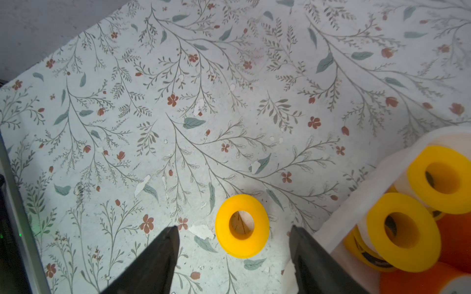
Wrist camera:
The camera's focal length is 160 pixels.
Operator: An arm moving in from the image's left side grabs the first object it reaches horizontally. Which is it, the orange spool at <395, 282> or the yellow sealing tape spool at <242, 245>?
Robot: the yellow sealing tape spool
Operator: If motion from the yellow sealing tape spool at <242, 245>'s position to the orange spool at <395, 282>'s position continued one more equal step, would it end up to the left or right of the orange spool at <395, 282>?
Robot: right
